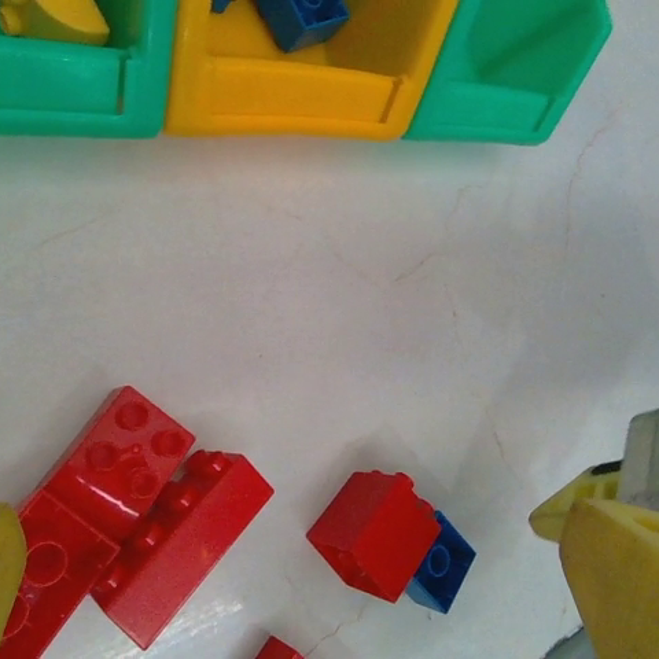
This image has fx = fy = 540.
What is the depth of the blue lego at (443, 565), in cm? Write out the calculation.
Physical size ≈ 3.5 cm
Endpoints: (428, 607), (456, 531)
Apparent size = √((456 - 428)² + (607 - 531)²) = 81 px
Depth = focal length · physical size / apparent size = 540 · 3.5 / 81 = 23.3 cm
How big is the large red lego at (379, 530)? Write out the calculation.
Physical size ≈ 5.1 cm
Endpoints: (342, 580), (413, 487)
Apparent size = √((413 - 342)² + (580 - 487)²) = 117 px
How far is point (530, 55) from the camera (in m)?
0.308
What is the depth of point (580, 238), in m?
0.379
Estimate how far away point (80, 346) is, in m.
0.195
